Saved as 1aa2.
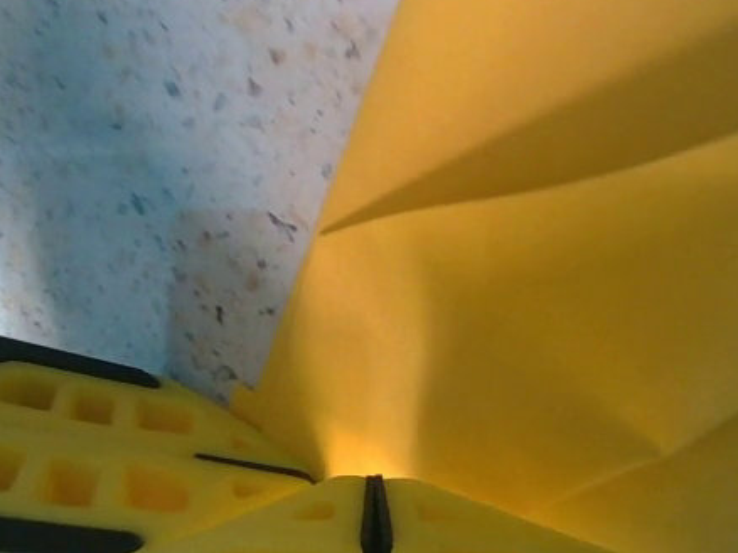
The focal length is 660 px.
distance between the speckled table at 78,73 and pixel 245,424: 8.0 cm.
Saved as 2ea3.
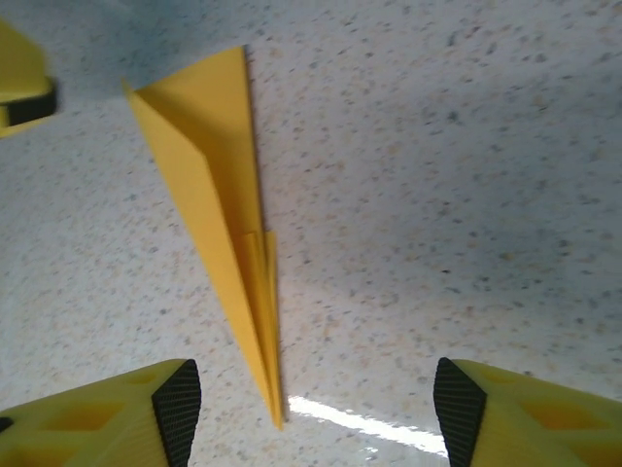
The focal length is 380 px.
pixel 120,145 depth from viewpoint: 24.4 cm.
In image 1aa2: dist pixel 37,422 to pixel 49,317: 7.3 cm.
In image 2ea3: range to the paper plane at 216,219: 19.3 cm.
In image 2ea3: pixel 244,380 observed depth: 19.0 cm.
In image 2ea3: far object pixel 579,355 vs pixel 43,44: Pixel 43,44.
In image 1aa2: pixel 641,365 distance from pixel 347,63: 5.6 cm.
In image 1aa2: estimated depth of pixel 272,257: 11.3 cm.
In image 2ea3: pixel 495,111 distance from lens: 14.4 cm.
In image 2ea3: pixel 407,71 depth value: 16.0 cm.
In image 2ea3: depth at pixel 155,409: 7.0 cm.
